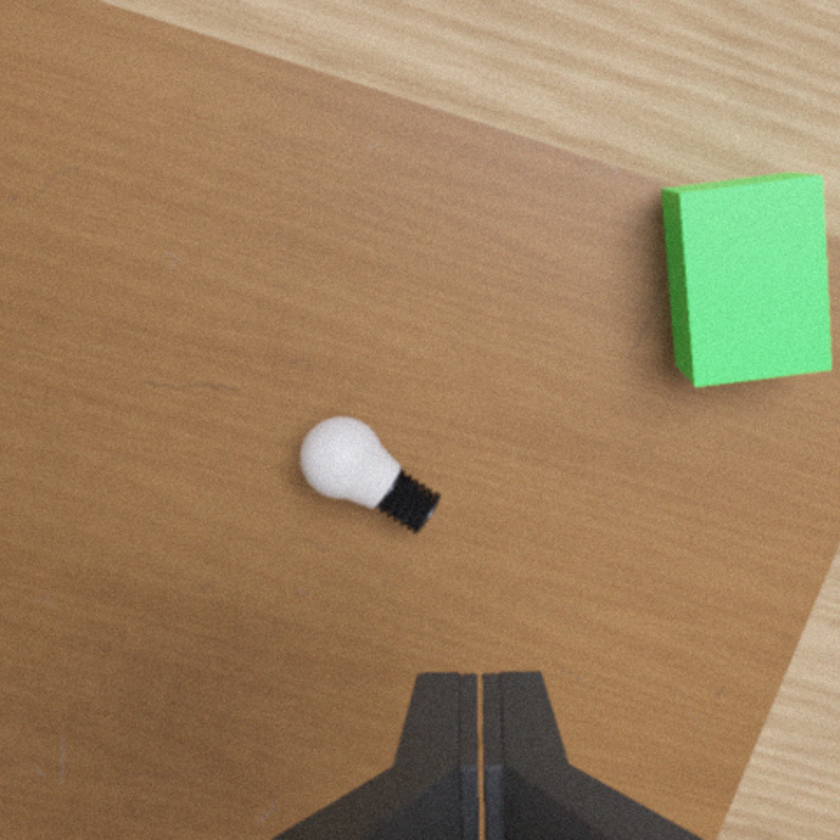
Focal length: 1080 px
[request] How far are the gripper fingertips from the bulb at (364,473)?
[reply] About 3.8 in.
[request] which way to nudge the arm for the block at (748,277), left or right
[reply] Right.
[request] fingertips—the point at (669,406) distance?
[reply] About 4.8 in.
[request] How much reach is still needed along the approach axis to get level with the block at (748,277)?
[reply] About 3.5 in.
